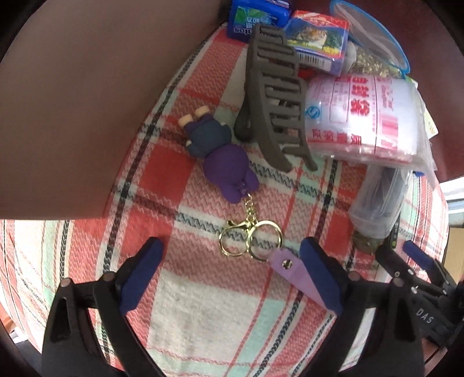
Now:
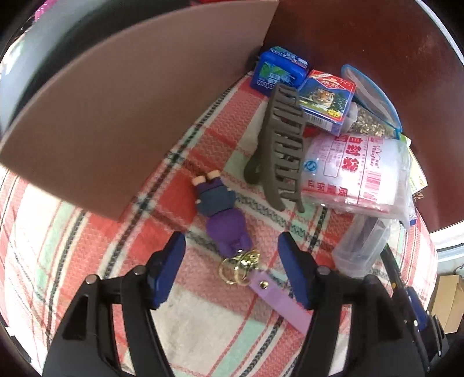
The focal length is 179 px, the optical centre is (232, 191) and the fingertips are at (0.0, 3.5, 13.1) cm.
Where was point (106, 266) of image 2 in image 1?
[102, 270]
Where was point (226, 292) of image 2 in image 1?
[236, 274]
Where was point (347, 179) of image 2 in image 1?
[359, 124]
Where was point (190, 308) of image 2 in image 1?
[199, 299]
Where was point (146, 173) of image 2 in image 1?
[120, 155]
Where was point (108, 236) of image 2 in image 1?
[97, 237]
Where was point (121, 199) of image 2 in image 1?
[98, 193]
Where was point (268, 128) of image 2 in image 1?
[253, 71]
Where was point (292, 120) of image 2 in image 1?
[283, 60]
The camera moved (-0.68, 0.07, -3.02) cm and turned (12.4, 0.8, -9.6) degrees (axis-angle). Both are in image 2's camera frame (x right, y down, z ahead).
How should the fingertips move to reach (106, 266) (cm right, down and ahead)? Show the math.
Match in image 1: (102, 270)
Lens distortion: too large to triangulate
Depth ≈ 12.6 cm
Right of the camera ≈ -11.8 cm
Down from the camera ≈ 7.0 cm
Offset = (right, down, depth) − fingertips = (-11.8, 7.0, 12.6) − (0.0, 3.5, 13.1) = (-11.8, 3.5, -0.5) cm
Between the fingers? no
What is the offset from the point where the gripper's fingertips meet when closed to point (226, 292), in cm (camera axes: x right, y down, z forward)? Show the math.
Match in image 1: (236, 274)
Lens distortion: too large to triangulate
Depth ≈ 14.6 cm
Right of the camera ≈ -0.5 cm
Down from the camera ≈ 9.3 cm
Offset = (right, down, depth) − fingertips = (-0.5, 9.3, 14.6) − (0.0, 3.5, 13.1) = (-0.5, 5.8, 1.5) cm
Between the fingers? no
